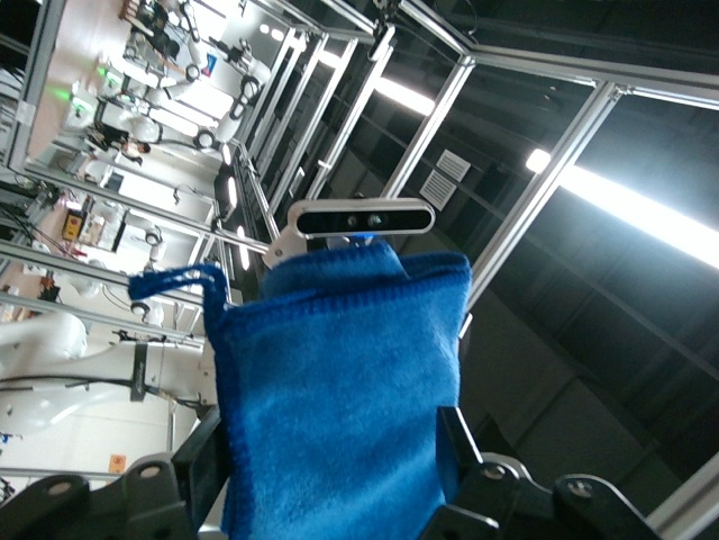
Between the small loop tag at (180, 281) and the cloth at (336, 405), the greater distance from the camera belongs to the cloth.
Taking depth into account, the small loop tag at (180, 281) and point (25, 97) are 202.1 cm apart.
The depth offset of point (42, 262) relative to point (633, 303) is -87.5 cm.
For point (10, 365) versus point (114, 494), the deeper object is point (10, 365).
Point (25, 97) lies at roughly 160.0 cm from the camera.
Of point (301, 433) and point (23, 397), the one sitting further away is point (23, 397).
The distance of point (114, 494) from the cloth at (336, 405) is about 6.4 cm.
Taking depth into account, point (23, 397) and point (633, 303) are 248.0 cm apart.
